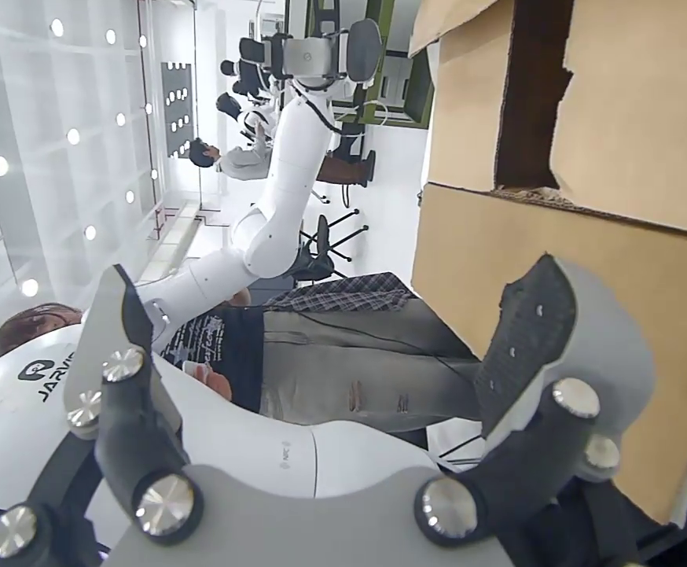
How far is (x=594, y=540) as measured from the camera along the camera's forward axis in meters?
0.068

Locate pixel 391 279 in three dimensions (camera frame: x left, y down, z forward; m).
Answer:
(-0.126, -0.008, 1.057)

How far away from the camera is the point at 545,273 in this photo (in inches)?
3.64

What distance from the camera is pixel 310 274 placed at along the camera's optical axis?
11.883 ft

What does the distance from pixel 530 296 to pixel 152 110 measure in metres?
7.246

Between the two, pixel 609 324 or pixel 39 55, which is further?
pixel 39 55

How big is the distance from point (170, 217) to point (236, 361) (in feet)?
20.123

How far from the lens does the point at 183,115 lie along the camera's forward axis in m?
5.910

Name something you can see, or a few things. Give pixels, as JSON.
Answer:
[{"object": "box", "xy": [622, 123]}]

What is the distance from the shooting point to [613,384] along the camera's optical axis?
7.4 cm

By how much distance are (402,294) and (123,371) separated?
962 millimetres

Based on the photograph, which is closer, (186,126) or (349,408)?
(349,408)

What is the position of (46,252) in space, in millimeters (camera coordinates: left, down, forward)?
(3907, -377, 4606)

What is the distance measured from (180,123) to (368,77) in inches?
264.12

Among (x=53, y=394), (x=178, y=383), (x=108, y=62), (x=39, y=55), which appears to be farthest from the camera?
(x=108, y=62)

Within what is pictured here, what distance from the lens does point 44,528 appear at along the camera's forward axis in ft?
0.203

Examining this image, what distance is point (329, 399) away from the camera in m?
0.913

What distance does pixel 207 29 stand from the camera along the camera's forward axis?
5.347 metres
